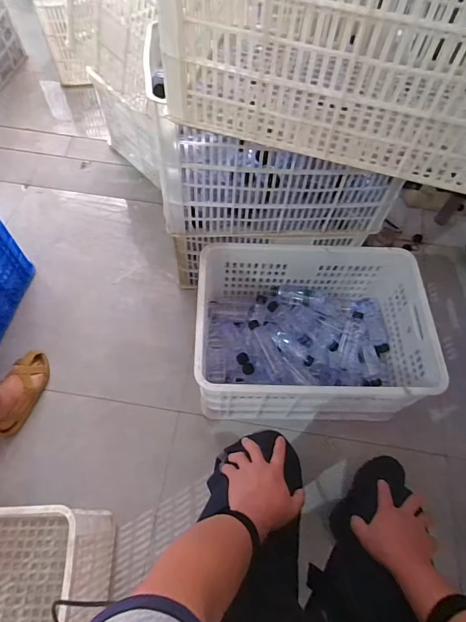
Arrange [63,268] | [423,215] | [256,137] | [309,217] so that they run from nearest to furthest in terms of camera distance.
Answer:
[256,137], [309,217], [63,268], [423,215]

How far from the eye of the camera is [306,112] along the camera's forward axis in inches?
23.65

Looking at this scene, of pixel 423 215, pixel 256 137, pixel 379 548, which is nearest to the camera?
pixel 379 548

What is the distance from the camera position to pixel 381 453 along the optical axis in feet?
3.793

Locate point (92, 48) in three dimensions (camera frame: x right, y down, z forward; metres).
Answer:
(-0.451, -0.842, 1.224)

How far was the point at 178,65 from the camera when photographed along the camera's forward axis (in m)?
0.584

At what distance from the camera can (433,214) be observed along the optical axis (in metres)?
1.581

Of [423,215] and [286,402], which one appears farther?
[423,215]

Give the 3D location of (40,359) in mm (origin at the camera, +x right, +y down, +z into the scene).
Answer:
(-607, 153, 1201)

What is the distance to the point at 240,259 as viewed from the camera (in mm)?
1142

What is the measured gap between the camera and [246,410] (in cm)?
108.3

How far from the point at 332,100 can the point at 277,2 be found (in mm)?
147

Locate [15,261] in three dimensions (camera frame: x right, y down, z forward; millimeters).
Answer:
(-722, -165, 1268)

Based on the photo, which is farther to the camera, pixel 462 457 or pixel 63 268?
pixel 63 268

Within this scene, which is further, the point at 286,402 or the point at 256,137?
the point at 286,402

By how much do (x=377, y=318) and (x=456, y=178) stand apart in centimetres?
67.7

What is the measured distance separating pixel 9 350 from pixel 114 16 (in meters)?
1.056

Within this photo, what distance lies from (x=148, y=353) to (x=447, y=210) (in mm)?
1293

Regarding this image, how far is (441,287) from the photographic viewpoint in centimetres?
153.8

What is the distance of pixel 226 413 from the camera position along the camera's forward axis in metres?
1.129

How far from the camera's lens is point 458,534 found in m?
1.080

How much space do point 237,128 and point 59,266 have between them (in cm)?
100.3

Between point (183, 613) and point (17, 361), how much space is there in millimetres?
1128
